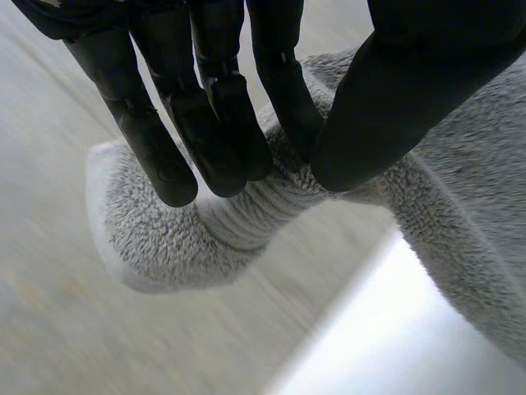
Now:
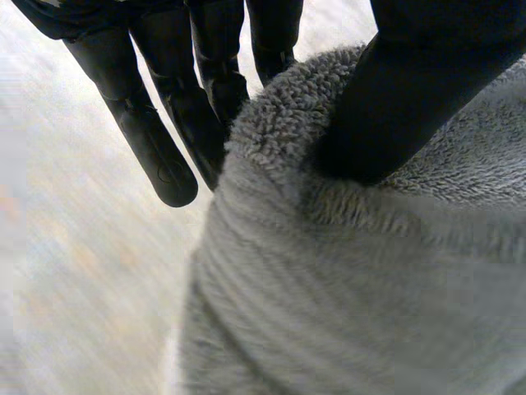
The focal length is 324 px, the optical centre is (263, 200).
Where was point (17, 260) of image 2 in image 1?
out of view
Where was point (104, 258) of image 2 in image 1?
[53, 291]
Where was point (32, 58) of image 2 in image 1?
out of view
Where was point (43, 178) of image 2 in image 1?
out of view
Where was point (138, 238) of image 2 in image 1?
[83, 268]
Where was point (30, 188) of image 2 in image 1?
out of view
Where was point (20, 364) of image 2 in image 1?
out of view
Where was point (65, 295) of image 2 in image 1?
[19, 330]
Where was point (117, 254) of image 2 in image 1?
[65, 286]
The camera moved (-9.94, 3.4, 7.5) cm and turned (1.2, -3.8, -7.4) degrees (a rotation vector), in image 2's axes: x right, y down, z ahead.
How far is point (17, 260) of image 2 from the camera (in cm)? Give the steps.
In image 1: out of view, so can't triangulate
Depth by eye ≈ 49.3 cm
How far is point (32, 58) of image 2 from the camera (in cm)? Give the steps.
In image 1: out of view, so can't triangulate
Depth by eye ≈ 56.4 cm
